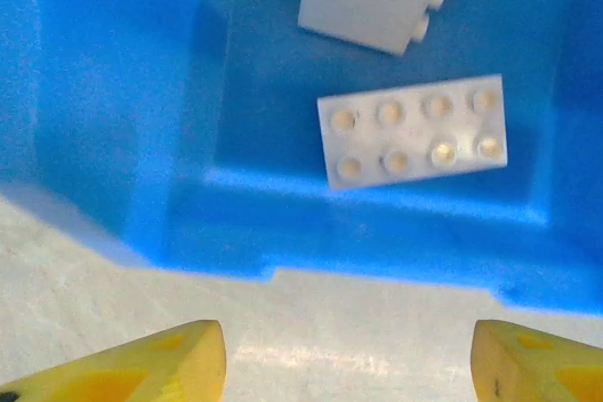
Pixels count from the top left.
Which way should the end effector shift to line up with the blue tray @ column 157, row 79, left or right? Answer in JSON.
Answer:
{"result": "left"}
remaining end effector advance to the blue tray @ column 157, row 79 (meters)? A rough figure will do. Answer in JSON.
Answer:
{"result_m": 0.03}
